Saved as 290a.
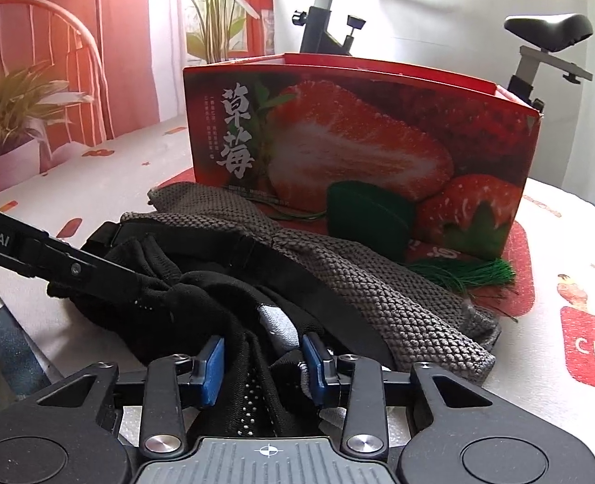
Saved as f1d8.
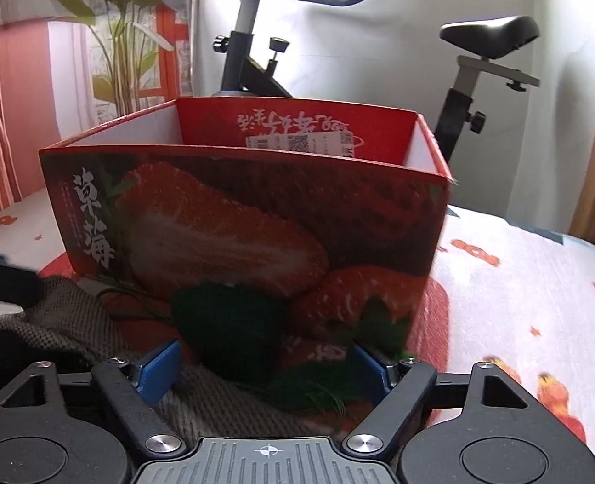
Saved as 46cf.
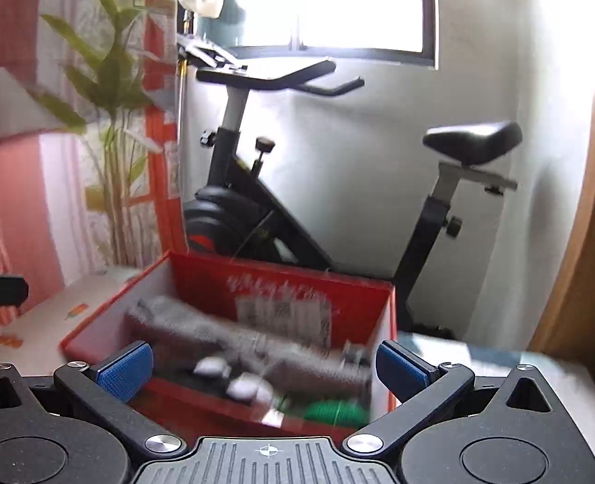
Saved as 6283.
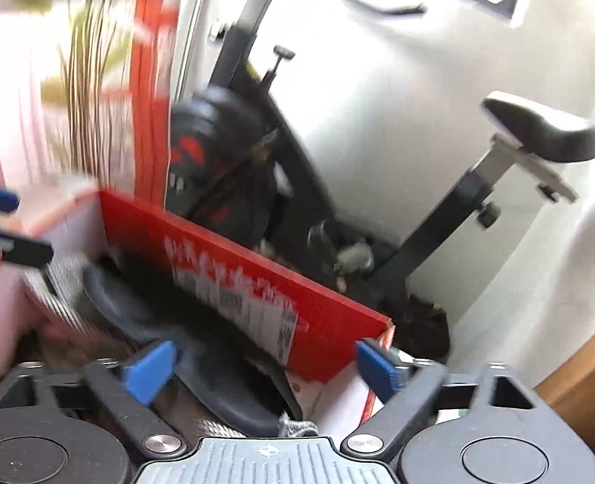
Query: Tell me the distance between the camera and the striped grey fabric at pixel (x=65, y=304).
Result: 23.1 cm
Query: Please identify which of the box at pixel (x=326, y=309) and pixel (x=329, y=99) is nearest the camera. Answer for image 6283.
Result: the box at pixel (x=326, y=309)
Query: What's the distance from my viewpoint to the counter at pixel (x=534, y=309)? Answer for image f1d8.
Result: 25.6 cm
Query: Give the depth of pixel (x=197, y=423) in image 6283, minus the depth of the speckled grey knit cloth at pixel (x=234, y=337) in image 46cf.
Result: -16.5 cm
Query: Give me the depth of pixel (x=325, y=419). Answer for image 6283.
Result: 24.2 cm
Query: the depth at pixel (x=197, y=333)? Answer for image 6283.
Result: 27.7 cm
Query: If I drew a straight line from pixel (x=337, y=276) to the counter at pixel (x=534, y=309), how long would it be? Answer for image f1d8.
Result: 20.9 cm
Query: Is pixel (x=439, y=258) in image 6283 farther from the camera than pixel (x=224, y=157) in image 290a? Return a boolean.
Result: true
